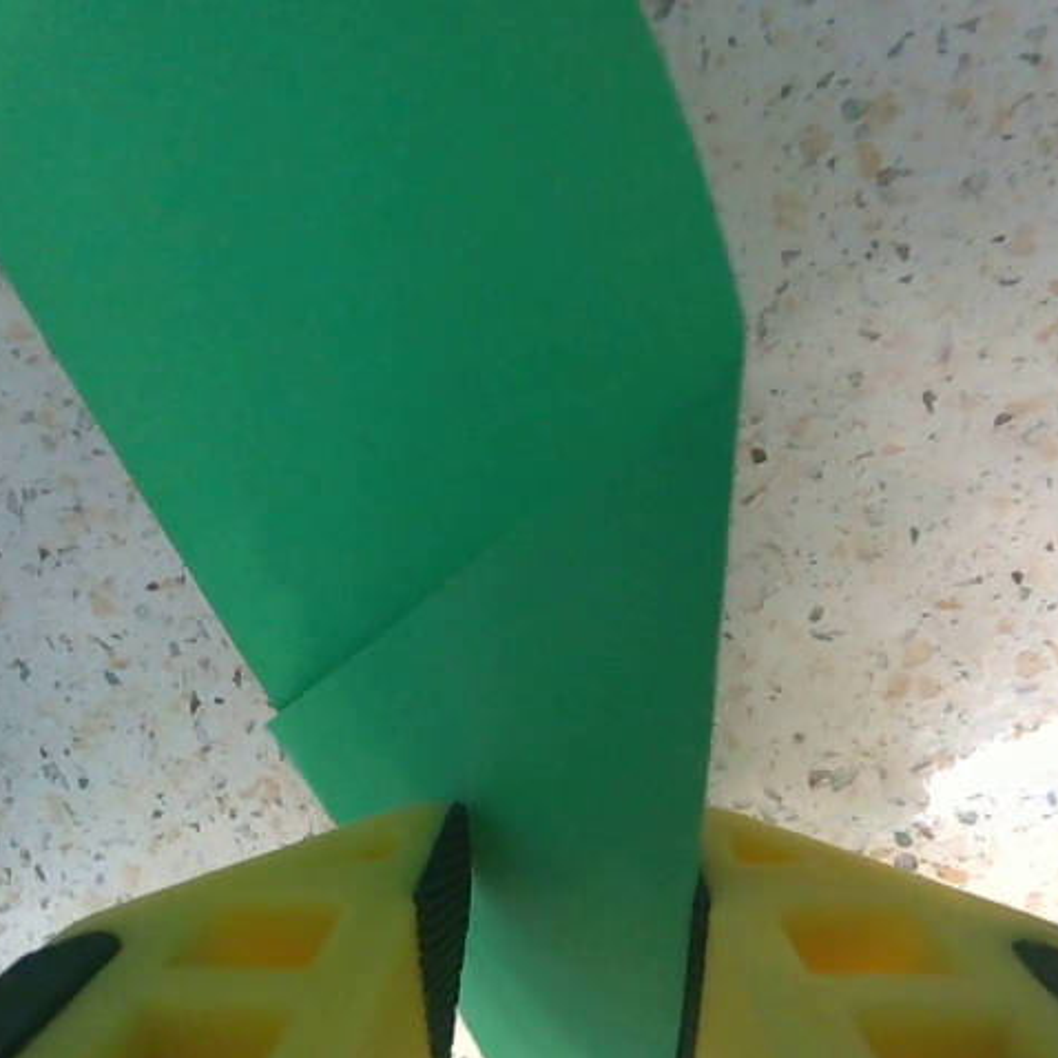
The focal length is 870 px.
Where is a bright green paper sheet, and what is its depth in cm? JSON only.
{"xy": [370, 271], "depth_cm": 11.2}
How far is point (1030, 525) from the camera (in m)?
0.107
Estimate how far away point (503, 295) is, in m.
0.109
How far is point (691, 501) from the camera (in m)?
0.109
